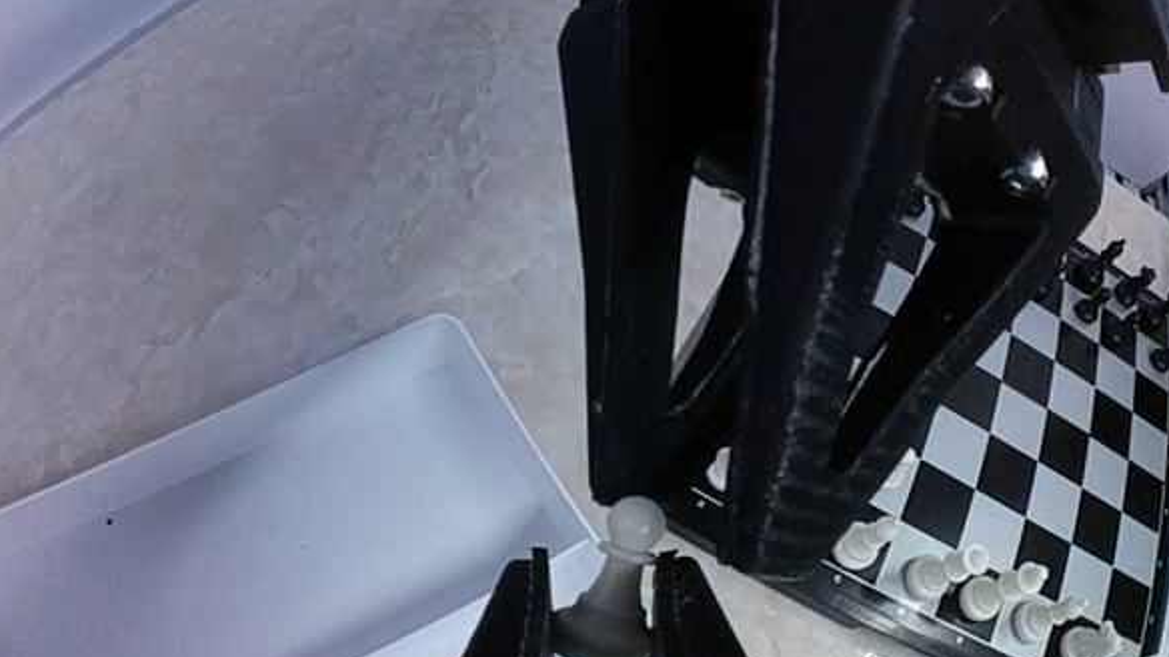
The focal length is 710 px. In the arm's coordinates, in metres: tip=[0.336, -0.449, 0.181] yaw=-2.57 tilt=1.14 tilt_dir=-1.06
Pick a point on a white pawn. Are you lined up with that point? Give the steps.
White pawn: pixel (599, 631)
Spot straight below the gripper: (599, 587)
Error right in the image ≈ -0.001 m
Error up in the image ≈ -0.009 m
Image right, in the arm's axes = (cos(yaw), sin(yaw)) = (cos(-2.57), sin(-2.57)) = (-0.841, -0.541)
Image up, in the arm's axes = (-sin(yaw), cos(yaw)) = (0.541, -0.841)
Move = error right × image right + error up × image up = -0.001 × (-0.841, -0.541) + (-0.009) × (0.541, -0.841) = (-0.004, 0.008) m
Goal = tip + move = (0.336, -0.449) + (-0.004, 0.008) = (0.332, -0.441) m
Length of the move = √((-0.004)² + 0.008²) = 0.009 m
Lined up (within 0.02 m)? 0.009 < 0.02, so yes
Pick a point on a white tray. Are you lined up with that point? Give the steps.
White tray: pixel (297, 555)
Spot straight below the gripper: (599, 587)
Error right in the image ≈ -0.093 m
Error up in the image ≈ 0.035 m
Image right, in the arm's axes = (cos(yaw), sin(yaw)) = (cos(-2.57), sin(-2.57)) = (-0.841, -0.541)
Image up, in the arm's axes = (-sin(yaw), cos(yaw)) = (0.541, -0.841)
Move = error right × image right + error up × image up = -0.093 × (-0.841, -0.541) + 0.035 × (0.541, -0.841) = (0.097, 0.021) m
Goal = tip + move = (0.336, -0.449) + (0.097, 0.021) = (0.433, -0.428) m
Length of the move = √(0.097² + 0.021²) = 0.099 m
Lined up (within 0.02 m)? 0.099 ≥ 0.02, so no
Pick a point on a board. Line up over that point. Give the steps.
Board: pixel (1049, 451)
Spot straight below the gripper: (599, 587)
Error right in the image ≈ 0.245 m
Error up in the image ≈ 0.074 m
Image right, in the arm's axes = (cos(yaw), sin(yaw)) = (cos(-2.57), sin(-2.57)) = (-0.841, -0.541)
Image up, in the arm's axes = (-sin(yaw), cos(yaw)) = (0.541, -0.841)
Move = error right × image right + error up × image up = 0.245 × (-0.841, -0.541) + 0.074 × (0.541, -0.841) = (-0.166, -0.195) m
Goal = tip + move = (0.336, -0.449) + (-0.166, -0.195) = (0.170, -0.644) m
Length of the move = √((-0.166)² + (-0.195)²) = 0.256 m
Lined up to begin with (within 0.02 m)? 0.256 ≥ 0.02, so no
